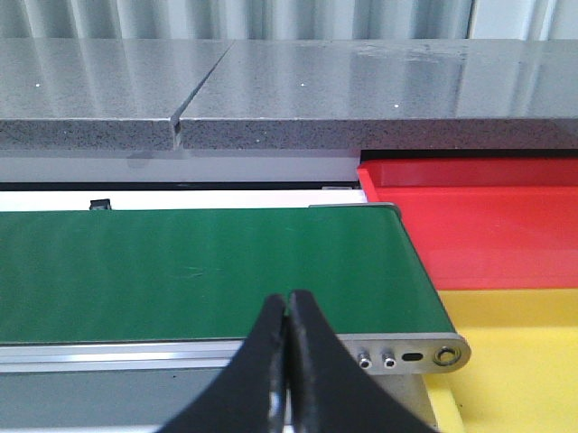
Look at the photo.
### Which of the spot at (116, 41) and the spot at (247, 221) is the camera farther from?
the spot at (116, 41)

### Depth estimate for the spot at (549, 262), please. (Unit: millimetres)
421 mm

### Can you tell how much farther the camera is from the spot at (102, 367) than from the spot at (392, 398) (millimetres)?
181 mm

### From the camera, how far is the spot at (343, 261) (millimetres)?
314 mm

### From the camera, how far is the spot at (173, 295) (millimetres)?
282 mm

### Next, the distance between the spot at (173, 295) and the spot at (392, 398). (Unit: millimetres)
230 mm

